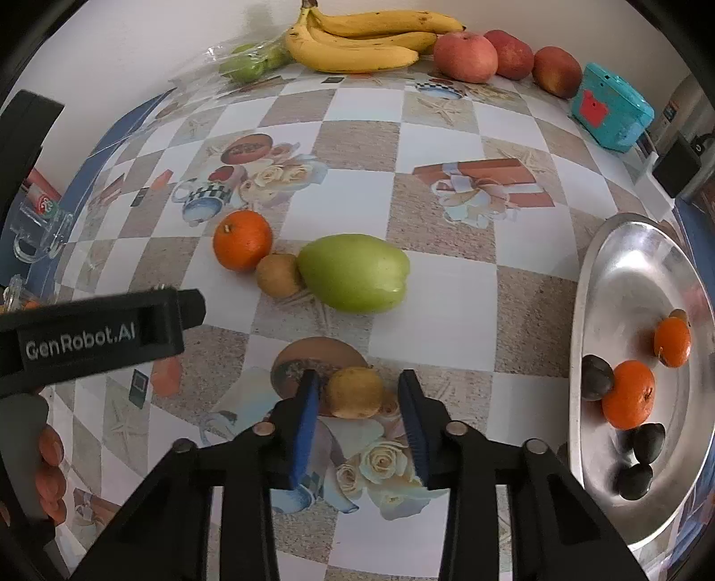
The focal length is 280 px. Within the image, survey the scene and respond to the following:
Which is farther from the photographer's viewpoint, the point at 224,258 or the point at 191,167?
the point at 191,167

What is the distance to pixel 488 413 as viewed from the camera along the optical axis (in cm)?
12.0

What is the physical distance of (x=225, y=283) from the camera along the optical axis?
15.8cm

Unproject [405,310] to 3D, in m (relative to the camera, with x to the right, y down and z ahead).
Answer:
(0.026, 0.002, 0.141)

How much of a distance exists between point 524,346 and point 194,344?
19.2 centimetres

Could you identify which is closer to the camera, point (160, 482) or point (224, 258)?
point (160, 482)

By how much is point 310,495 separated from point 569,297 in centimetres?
18.6

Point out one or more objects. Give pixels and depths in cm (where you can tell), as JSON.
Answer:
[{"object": "checked tablecloth", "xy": [438, 304], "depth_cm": 14.0}, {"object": "clear glass mug", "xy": [40, 224]}, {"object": "teal box", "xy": [612, 107]}, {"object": "metal tray", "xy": [626, 268]}]

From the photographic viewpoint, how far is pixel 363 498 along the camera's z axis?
0.369ft

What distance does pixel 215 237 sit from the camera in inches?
5.50

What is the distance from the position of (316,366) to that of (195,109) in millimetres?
369

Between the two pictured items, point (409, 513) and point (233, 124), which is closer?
point (409, 513)

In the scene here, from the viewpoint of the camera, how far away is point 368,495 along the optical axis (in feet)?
0.370

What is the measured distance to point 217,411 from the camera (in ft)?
0.435

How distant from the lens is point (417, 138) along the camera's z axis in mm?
179

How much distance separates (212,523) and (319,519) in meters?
0.071

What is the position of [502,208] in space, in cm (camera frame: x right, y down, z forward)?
(9.7, -6.5, 15.4)

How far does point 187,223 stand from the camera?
0.180 metres
